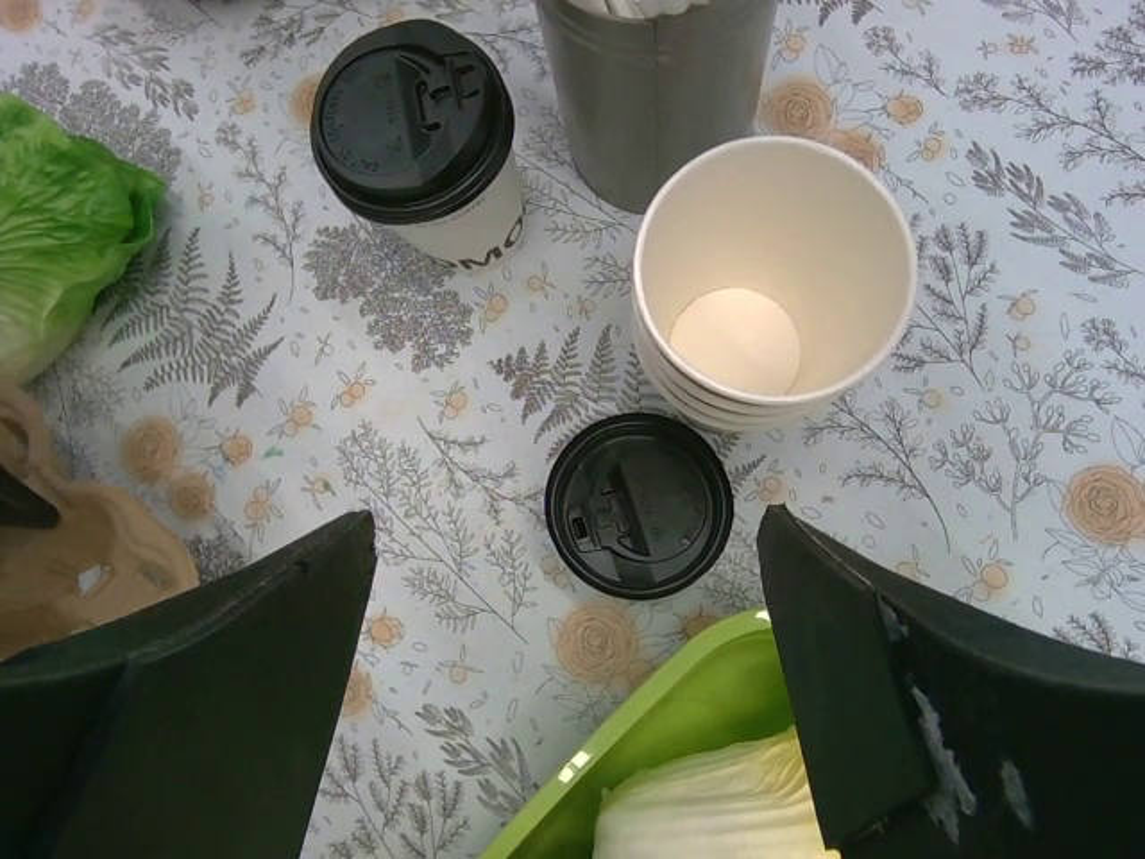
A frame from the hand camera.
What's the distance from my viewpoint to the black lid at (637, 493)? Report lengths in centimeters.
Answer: 36.0
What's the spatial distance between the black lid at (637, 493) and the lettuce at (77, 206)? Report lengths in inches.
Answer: 13.1
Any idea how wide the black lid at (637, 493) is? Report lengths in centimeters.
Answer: 9.3
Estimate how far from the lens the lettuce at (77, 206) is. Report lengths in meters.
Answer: 0.370
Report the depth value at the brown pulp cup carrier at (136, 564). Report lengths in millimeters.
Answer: 364
